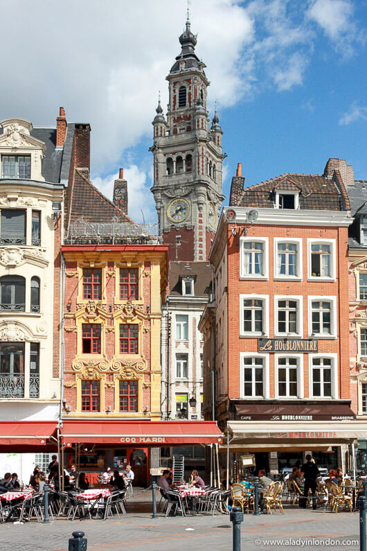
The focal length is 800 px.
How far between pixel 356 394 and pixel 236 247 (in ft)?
30.2

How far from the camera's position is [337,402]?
35.3 meters

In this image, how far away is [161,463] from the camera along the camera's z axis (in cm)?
5450

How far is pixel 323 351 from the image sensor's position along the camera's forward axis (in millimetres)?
36031

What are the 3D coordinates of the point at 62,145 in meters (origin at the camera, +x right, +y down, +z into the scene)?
(-6.17, -6.61, 40.62)

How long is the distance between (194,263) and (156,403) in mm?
39792

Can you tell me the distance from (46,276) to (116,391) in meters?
6.11

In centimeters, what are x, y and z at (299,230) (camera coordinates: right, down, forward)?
(538, -209, 3688)

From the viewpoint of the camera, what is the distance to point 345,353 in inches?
1421

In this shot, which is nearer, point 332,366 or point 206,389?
point 332,366

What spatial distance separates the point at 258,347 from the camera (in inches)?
1404

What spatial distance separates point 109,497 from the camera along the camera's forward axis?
2236 centimetres

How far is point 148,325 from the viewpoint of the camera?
120ft

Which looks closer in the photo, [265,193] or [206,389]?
[265,193]

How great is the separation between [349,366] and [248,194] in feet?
31.1

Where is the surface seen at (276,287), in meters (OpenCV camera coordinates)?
(4.25, 0.57, 36.28)

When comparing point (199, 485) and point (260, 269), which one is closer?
point (199, 485)

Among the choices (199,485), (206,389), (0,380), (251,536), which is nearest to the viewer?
(251,536)

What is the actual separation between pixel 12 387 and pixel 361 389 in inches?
646

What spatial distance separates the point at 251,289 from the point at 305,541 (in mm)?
20453

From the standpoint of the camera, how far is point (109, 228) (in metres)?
39.2

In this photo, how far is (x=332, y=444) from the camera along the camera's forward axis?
28328 millimetres

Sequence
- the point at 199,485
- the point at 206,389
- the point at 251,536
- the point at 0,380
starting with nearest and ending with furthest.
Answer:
the point at 251,536 → the point at 199,485 → the point at 0,380 → the point at 206,389
